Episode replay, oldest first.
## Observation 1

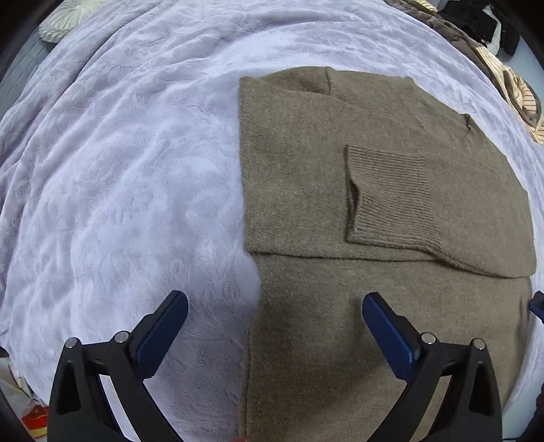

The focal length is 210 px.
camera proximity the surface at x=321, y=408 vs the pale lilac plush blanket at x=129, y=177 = surface at x=321, y=408
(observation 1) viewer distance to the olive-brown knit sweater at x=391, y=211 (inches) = 5.9
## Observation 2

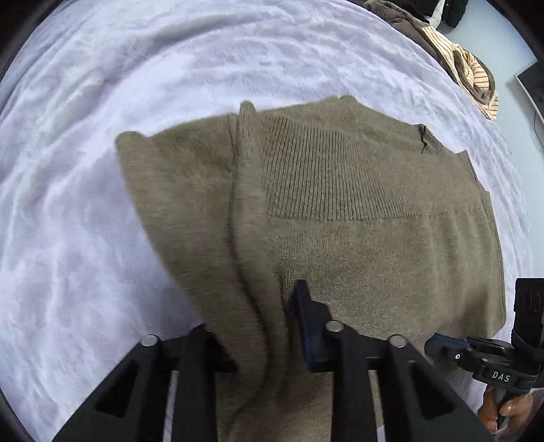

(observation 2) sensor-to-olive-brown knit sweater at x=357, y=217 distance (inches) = 5.2
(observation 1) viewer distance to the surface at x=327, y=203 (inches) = 6.2
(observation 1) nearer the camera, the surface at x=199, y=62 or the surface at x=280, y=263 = surface at x=280, y=263
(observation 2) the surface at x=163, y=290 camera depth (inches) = 4.4
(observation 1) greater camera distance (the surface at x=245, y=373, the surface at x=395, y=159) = surface at x=395, y=159
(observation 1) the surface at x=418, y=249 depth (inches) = 5.8
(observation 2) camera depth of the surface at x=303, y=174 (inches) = 5.2
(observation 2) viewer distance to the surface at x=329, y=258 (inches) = 4.8
